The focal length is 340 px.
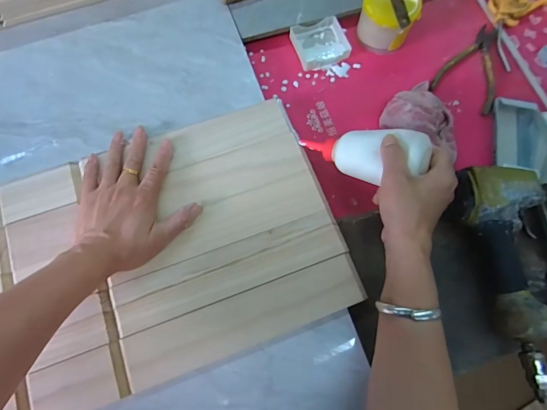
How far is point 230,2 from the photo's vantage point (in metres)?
0.519

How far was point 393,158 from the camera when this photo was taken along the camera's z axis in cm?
35.2

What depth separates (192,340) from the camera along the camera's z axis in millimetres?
378

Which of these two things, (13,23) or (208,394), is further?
(13,23)

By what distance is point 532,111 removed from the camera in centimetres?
49.3

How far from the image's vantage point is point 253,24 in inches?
20.50

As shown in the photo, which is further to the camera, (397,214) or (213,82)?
(213,82)

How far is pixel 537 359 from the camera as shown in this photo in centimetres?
36.1

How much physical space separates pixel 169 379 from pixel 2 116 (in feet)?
1.338

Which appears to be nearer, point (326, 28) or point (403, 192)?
point (403, 192)

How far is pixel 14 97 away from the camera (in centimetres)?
46.4

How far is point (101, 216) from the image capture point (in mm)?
382

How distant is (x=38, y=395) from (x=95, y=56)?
1.418 feet

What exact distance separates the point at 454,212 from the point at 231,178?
0.884ft

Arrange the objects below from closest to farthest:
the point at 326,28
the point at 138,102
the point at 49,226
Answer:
the point at 49,226 → the point at 138,102 → the point at 326,28

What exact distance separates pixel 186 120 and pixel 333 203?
0.227 metres

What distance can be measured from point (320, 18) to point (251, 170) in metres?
0.282

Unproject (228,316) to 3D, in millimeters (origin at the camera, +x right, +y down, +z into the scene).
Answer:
(-50, 125, 386)

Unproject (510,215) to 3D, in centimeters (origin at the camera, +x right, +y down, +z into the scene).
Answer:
(27.5, 1.2, 40.0)

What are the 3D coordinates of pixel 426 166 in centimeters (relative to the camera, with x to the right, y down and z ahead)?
(16.3, -4.1, 36.8)

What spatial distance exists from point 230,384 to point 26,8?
1.919 ft

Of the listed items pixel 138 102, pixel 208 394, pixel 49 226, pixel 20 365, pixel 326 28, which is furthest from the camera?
pixel 326 28

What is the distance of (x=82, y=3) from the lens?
1.710 feet
